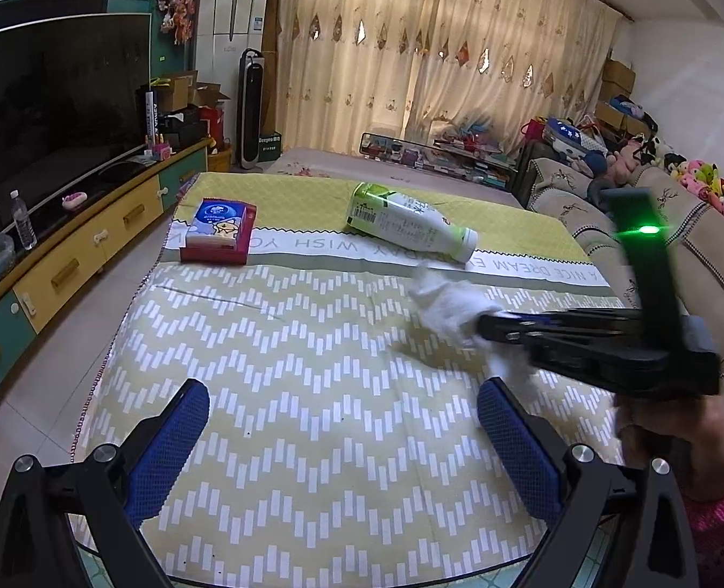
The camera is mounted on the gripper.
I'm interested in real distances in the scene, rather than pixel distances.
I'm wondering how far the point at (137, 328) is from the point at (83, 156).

approximately 161.4 cm

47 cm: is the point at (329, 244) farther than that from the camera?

no

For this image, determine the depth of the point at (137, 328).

approximately 21.3 cm

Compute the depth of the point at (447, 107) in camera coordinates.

approximately 247.0 cm

